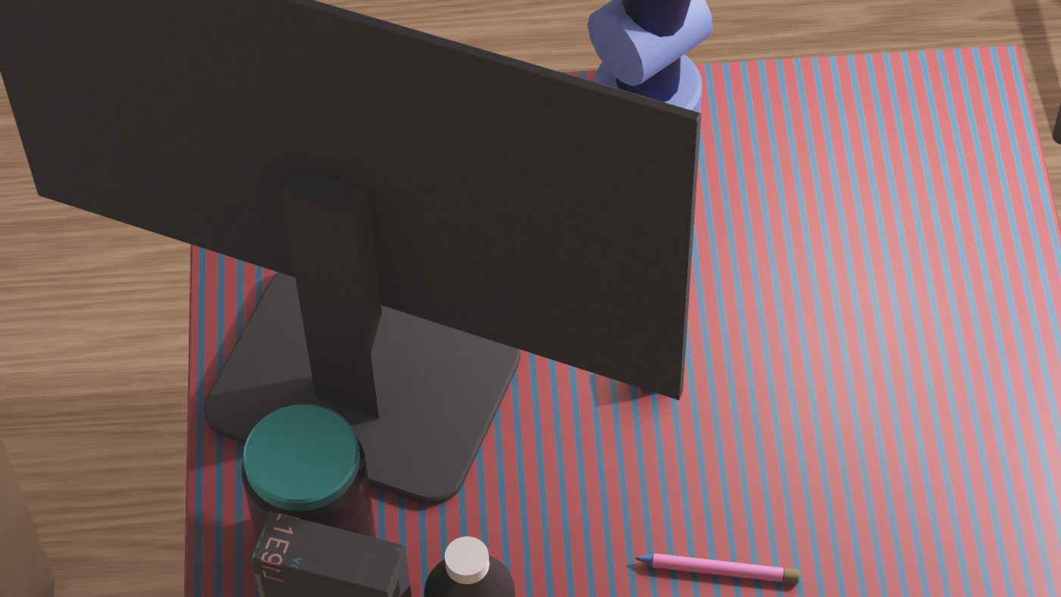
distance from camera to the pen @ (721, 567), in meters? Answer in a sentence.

The distance from the camera to the pen @ (721, 567) is 1.83 meters.

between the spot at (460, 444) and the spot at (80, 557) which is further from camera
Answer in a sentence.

Measured from the camera, the farther of the spot at (460, 444) and the spot at (80, 557) is the spot at (80, 557).

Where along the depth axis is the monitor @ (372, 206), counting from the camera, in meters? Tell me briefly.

The depth of the monitor @ (372, 206) is 1.72 meters.

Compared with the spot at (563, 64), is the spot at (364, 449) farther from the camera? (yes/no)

No

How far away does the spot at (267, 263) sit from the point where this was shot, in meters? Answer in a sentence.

In this image, the depth of the spot at (267, 263) is roughly 1.84 meters.

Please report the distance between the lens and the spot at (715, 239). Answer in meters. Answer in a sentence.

Measured from the camera, the spot at (715, 239) is 2.02 meters away.

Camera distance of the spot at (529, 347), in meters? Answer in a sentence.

The spot at (529, 347) lies at roughly 1.79 meters from the camera.

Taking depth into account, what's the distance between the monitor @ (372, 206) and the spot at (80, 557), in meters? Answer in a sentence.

The real-world distance between the monitor @ (372, 206) and the spot at (80, 557) is approximately 1.27 meters.

